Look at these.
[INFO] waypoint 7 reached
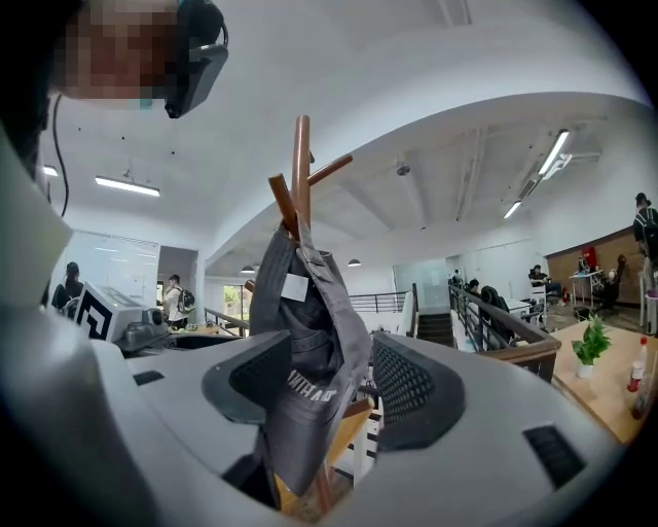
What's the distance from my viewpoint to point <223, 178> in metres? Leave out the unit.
2.59

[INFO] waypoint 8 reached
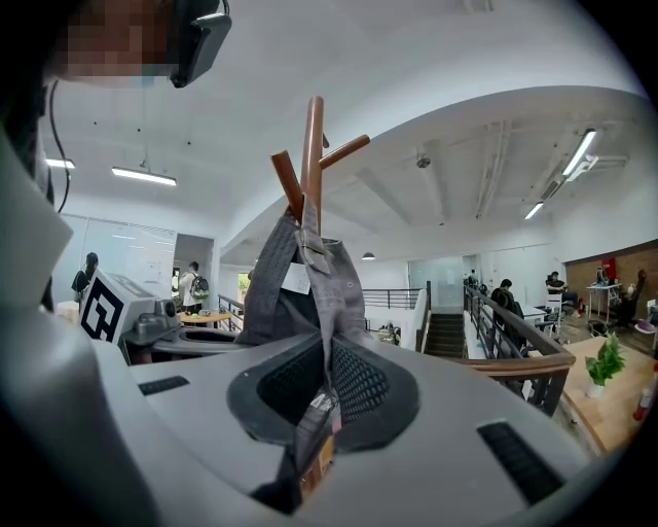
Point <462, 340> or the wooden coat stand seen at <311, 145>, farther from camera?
point <462, 340>

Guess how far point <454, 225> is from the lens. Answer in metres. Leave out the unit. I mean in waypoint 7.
4.89

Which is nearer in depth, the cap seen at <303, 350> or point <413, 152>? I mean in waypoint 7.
cap seen at <303, 350>

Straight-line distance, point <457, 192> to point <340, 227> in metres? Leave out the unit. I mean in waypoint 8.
3.88

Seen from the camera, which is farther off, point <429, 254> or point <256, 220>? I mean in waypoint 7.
point <429, 254>

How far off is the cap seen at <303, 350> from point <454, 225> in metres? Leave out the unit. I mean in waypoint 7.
6.83

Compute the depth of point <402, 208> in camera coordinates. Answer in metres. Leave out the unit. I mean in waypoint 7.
4.14

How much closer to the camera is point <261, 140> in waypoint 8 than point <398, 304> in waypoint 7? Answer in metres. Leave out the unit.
4.00

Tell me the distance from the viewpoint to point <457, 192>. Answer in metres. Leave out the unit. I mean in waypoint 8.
3.16

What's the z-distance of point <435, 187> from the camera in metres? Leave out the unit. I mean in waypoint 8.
3.12

